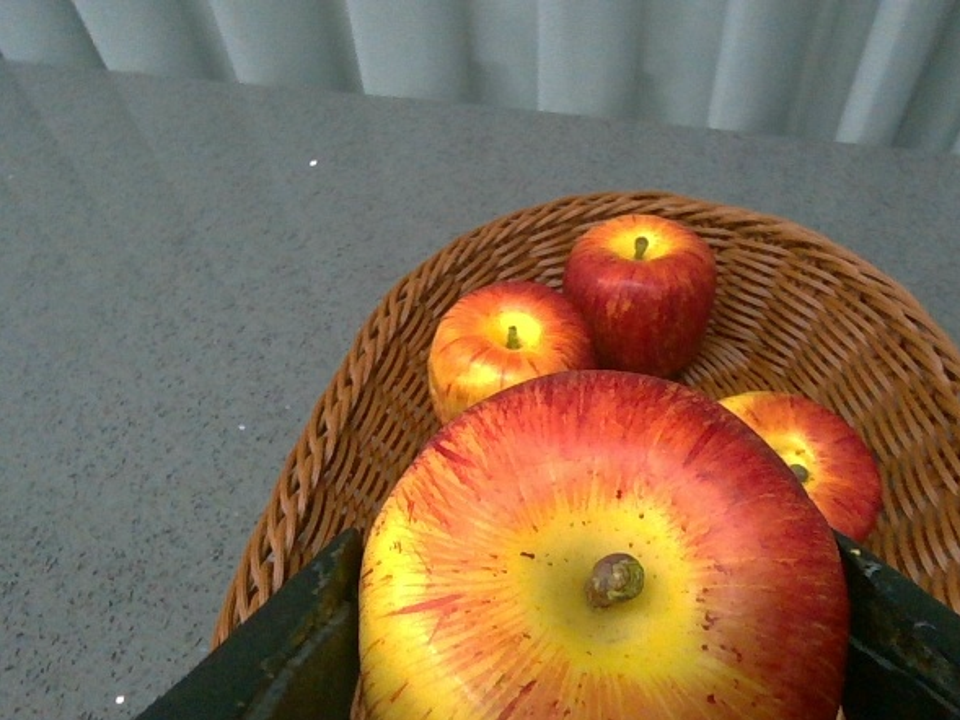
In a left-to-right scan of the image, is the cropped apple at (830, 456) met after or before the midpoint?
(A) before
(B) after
(B)
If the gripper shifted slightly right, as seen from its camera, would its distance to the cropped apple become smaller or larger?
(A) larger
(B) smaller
(B)
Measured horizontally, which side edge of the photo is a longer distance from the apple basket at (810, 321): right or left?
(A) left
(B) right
(A)
